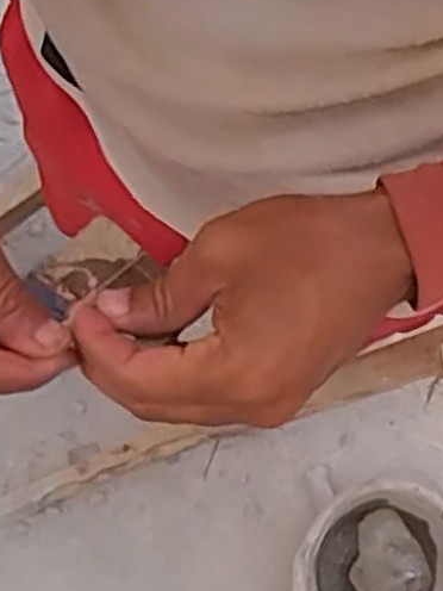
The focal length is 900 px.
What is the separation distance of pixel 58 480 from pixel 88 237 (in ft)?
2.793

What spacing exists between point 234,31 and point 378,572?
38.26 inches

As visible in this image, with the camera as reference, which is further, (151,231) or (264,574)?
(264,574)

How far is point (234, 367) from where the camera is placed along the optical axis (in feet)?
1.086

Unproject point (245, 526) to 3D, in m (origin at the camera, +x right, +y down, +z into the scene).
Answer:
(0.037, 0.349, 1.348)

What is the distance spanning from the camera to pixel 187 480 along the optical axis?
1351mm

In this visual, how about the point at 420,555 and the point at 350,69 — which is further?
the point at 420,555

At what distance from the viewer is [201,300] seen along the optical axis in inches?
14.28

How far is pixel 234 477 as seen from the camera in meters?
1.352

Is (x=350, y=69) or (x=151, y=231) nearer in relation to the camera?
(x=350, y=69)

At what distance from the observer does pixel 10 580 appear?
1.312 meters

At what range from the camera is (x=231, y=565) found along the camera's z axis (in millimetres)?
1339

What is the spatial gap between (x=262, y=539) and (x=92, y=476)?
12.69 inches

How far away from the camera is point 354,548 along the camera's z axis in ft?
4.220

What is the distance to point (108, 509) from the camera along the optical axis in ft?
4.379

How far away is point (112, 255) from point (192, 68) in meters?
0.086

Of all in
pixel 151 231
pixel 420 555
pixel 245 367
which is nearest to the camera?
pixel 245 367

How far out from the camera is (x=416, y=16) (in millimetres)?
306

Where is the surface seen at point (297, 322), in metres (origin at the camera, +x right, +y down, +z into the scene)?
(0.028, 0.010, 0.336)

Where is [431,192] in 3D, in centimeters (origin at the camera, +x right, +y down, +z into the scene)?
(8.4, -4.1, 35.6)

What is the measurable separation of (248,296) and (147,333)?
5.7 cm

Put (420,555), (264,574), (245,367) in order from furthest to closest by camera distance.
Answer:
(264,574), (420,555), (245,367)

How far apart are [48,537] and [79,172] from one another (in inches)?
30.29
